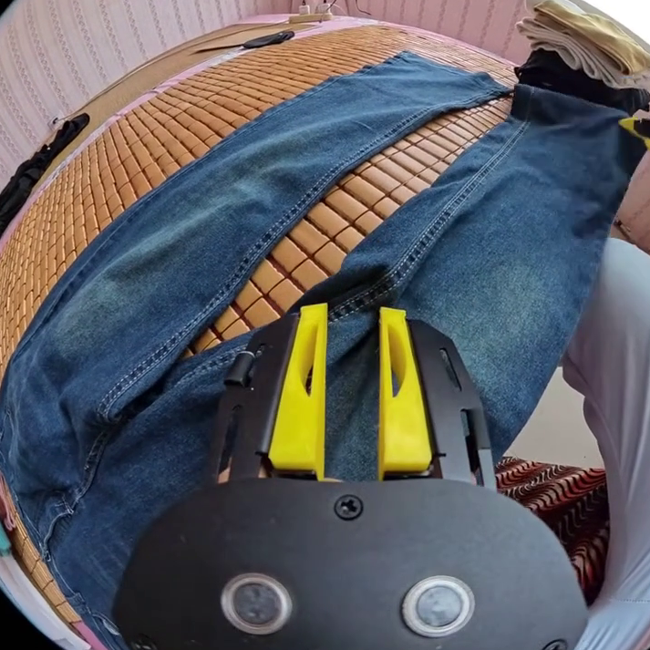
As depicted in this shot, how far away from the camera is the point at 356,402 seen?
175 mm

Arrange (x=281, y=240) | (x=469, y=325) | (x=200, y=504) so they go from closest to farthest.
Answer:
(x=200, y=504) < (x=469, y=325) < (x=281, y=240)

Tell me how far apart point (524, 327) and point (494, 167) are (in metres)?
0.219

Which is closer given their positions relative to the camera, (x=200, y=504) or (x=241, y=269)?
(x=200, y=504)

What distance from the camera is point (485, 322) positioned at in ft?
0.586

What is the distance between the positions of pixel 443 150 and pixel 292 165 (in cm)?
20.4

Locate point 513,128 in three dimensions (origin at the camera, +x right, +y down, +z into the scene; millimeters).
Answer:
(309, -330, 272)

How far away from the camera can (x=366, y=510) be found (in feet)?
0.158

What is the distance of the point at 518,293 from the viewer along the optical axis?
184mm

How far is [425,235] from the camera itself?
201mm

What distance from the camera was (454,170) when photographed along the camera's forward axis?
240 millimetres

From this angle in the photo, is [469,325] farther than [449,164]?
No

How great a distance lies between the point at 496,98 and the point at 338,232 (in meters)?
0.505

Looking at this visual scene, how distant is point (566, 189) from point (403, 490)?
0.418 metres

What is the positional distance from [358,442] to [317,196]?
0.770 feet

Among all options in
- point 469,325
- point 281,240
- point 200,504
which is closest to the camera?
point 200,504

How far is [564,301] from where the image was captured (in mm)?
180

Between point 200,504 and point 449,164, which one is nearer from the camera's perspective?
point 200,504

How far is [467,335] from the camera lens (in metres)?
0.176

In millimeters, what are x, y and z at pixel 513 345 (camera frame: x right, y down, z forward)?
(151, 19, 170)

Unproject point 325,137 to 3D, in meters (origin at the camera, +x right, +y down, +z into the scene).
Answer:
(-0.007, -0.242, 0.279)

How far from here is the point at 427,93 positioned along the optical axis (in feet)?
1.025

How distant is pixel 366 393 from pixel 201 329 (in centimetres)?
15.4
